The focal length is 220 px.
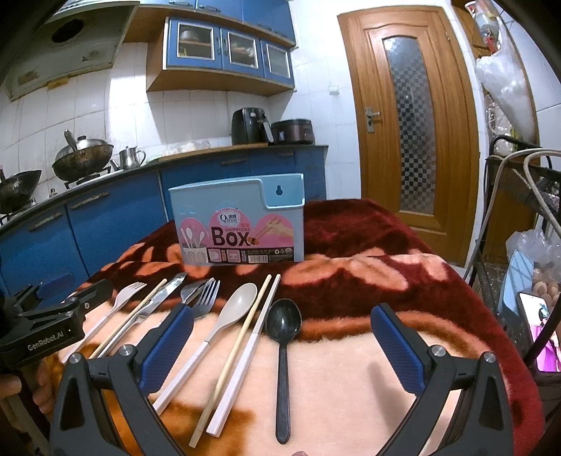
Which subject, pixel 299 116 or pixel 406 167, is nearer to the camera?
pixel 406 167

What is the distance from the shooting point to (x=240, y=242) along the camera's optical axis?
278 mm

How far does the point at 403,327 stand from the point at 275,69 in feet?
5.787

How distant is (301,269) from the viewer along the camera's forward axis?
25.5cm

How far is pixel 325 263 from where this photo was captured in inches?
10.26

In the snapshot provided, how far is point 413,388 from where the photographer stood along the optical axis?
0.055 meters

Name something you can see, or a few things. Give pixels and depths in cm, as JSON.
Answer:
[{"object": "blue holder", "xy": [238, 218], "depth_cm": 26.5}, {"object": "black spoon", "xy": [283, 321], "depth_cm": 16.2}]

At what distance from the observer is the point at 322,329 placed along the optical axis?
16.0 centimetres

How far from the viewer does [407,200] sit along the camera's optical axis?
1.274 meters

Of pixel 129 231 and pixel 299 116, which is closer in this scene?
pixel 129 231

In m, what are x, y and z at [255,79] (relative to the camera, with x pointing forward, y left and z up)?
(1.144, 0.178, 1.115)

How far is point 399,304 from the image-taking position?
170 mm

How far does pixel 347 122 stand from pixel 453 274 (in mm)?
1479

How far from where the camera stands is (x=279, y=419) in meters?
0.094

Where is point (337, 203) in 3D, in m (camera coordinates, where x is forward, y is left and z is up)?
(0.512, -0.138, 0.098)

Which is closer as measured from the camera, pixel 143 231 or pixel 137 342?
pixel 137 342

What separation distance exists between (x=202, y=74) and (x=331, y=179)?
3.934 feet

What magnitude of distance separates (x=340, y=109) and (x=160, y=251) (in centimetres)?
152.0
